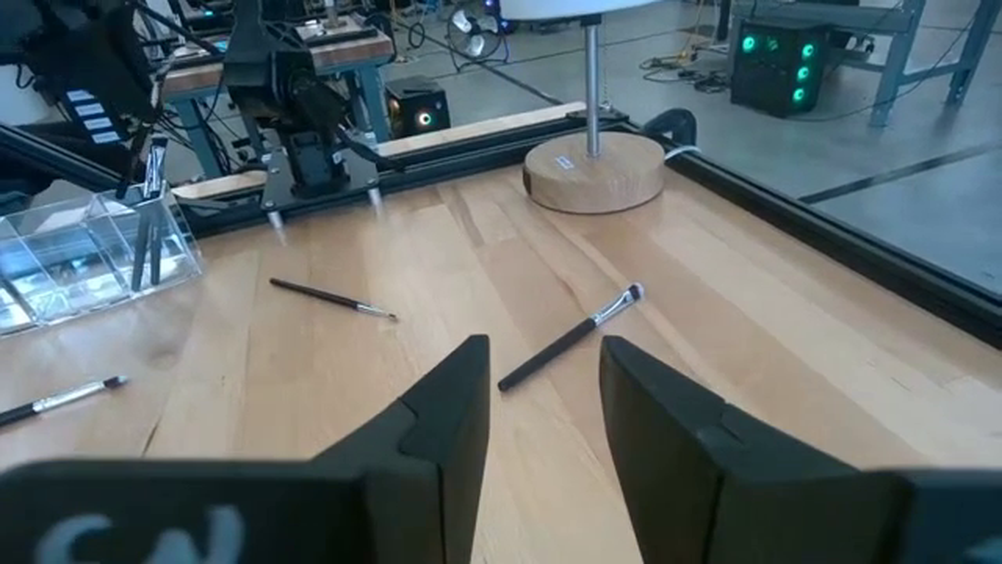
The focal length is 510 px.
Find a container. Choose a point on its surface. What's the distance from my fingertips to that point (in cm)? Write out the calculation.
Where the fingertips would meet: at (546, 366), depth ≈ 10.9 cm
Container: at (79, 249), depth ≈ 43.5 cm
Forward = object depth - fingertip depth = 43.5 - 10.9 = 32.6 cm
Right of the fingertips ≈ -37.4 cm
Down from the fingertips ≈ -4.4 cm
Distance = √(forward² + right² + down²) = √(32.6² + (-37.4)² + (-4.4)²) = 49.8 cm
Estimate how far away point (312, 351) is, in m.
0.359
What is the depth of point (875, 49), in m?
2.983
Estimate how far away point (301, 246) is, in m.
0.499
